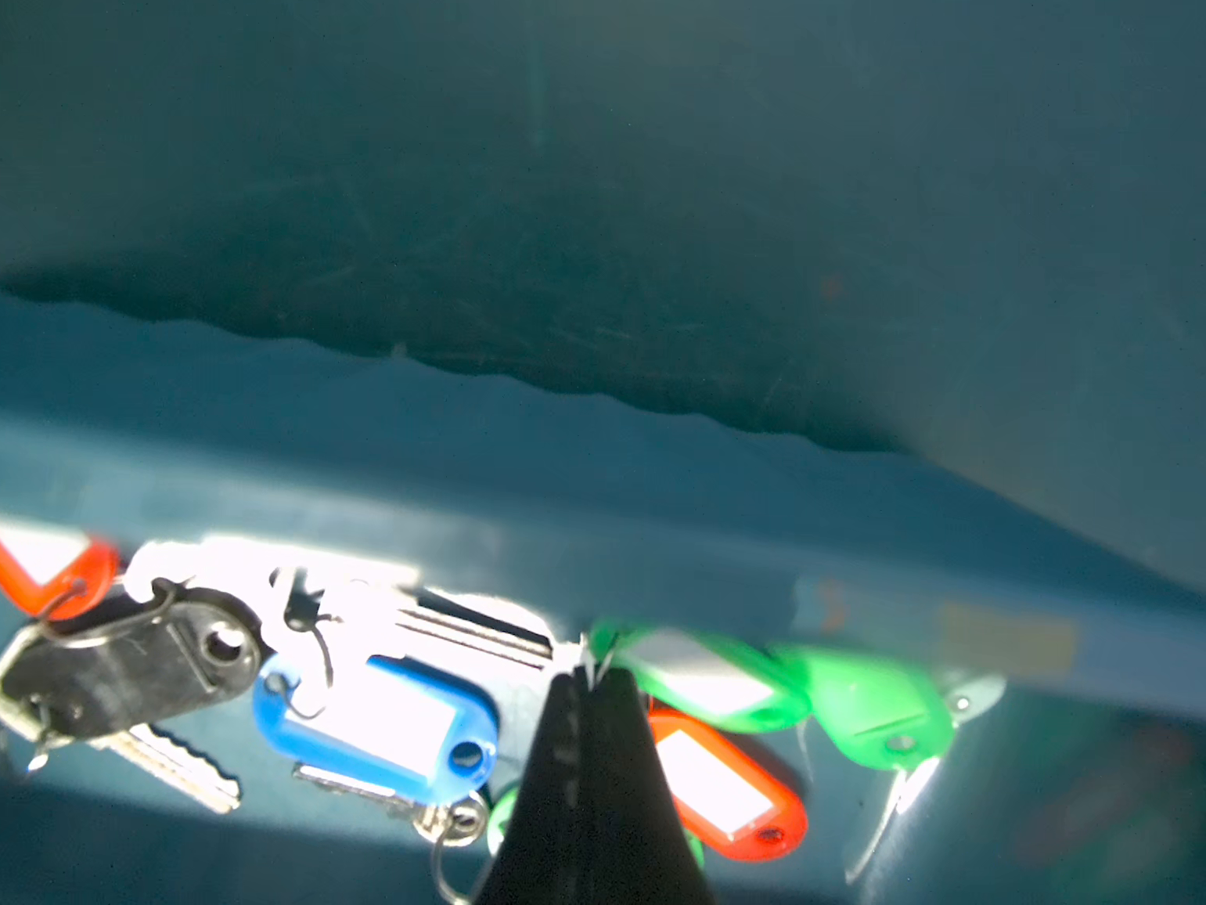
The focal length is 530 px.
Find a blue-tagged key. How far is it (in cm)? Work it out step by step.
Location: (399, 730)
Edge pixels: (261, 678), (494, 761)
Span in the image = sqrt((494 - 261)^2 + (761 - 678)^2) = 247 px
Real span ≈ 4.7 cm
Distance from the camera = focal length * real span / span in the image = 530 * 4.7 / 247 = 10.1 cm
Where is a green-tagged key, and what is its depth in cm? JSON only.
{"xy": [707, 675], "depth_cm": 8.7}
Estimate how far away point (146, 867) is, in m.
0.11
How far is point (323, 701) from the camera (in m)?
0.10
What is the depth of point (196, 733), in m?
0.11
